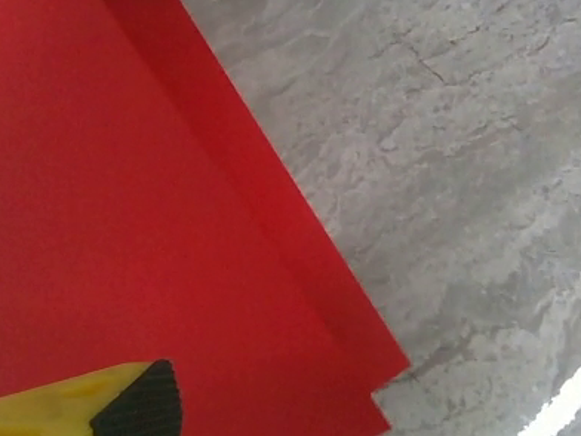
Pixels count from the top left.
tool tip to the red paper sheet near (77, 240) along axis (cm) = 3.4
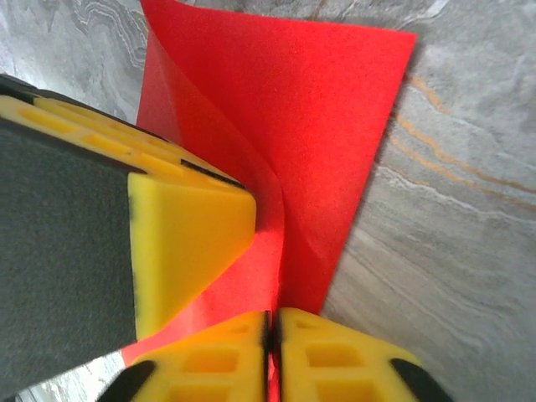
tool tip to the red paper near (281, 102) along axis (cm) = 1.8
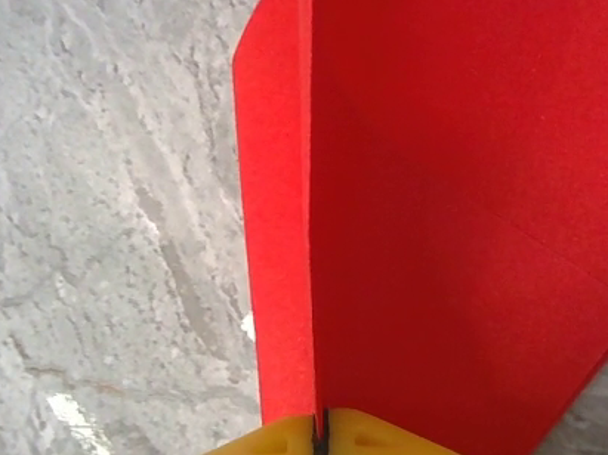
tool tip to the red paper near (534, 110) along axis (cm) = 2.2
